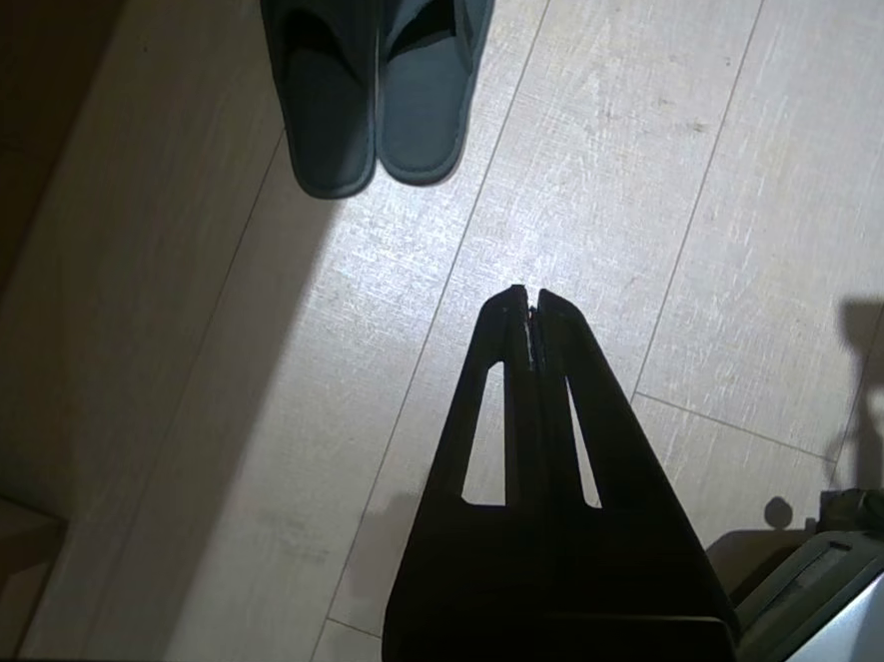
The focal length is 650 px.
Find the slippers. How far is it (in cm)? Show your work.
Position in the image: (376, 82)
Endpoints: (275, 85), (474, 85)
Span in the image = 474 - 275 = 199 px
True span ≈ 18.7 cm
Distance = focal length × true span / span in the image = 650 × 18.7 / 199 = 61.1 cm
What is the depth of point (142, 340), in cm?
60.1
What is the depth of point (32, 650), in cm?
57.8
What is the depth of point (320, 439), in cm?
59.4
